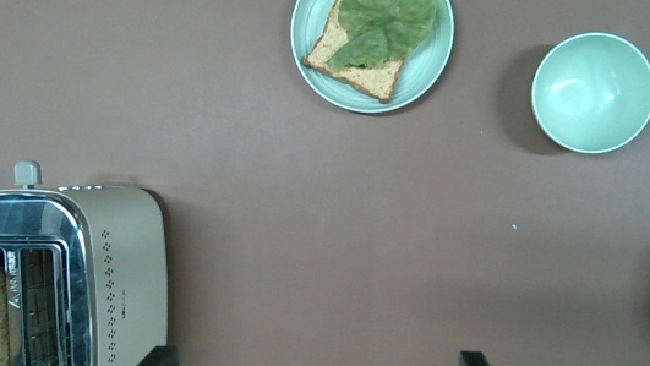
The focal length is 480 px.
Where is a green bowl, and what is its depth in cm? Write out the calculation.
Pixel: (593, 92)
Opposite edges: (594, 32), (594, 153)
Size in the image = 153 − 32 = 121 px
Physical size ≈ 13.6 cm
Depth = focal length × physical size / size in the image = 480 × 13.6 / 121 = 54.0 cm
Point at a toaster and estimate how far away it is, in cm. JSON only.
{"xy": [64, 302], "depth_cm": 47.2}
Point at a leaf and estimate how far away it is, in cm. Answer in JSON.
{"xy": [372, 29], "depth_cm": 55.7}
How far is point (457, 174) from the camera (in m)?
0.591
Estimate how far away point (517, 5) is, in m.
0.573
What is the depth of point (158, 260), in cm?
59.9
